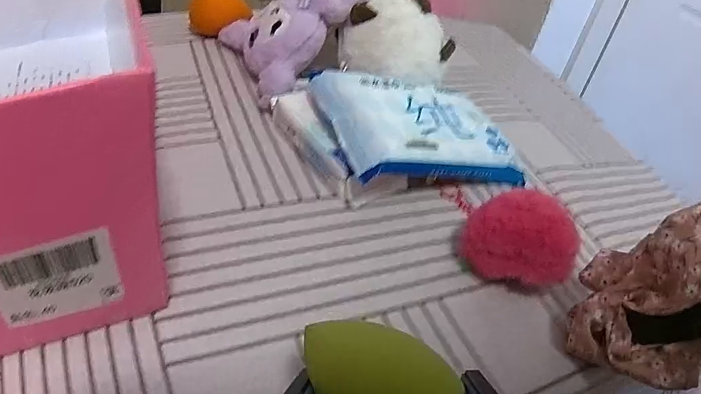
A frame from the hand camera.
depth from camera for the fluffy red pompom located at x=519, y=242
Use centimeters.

23.6

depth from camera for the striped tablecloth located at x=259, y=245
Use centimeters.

23.3

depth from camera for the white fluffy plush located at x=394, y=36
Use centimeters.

29.8

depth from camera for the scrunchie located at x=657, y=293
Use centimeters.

19.0

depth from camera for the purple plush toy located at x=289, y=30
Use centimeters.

29.7

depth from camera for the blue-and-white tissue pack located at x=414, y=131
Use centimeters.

26.7

